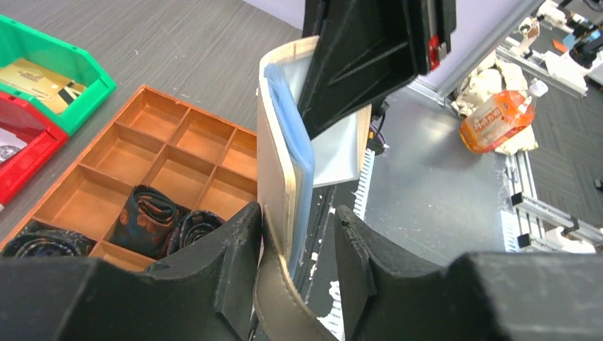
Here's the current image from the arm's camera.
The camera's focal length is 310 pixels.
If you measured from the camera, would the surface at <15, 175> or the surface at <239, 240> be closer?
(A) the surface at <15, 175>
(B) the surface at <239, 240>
(B) the surface at <239, 240>
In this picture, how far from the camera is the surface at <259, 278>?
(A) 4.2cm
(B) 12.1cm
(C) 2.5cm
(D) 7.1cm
(B) 12.1cm
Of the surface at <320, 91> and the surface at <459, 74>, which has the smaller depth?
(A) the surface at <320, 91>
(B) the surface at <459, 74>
(A) the surface at <320, 91>
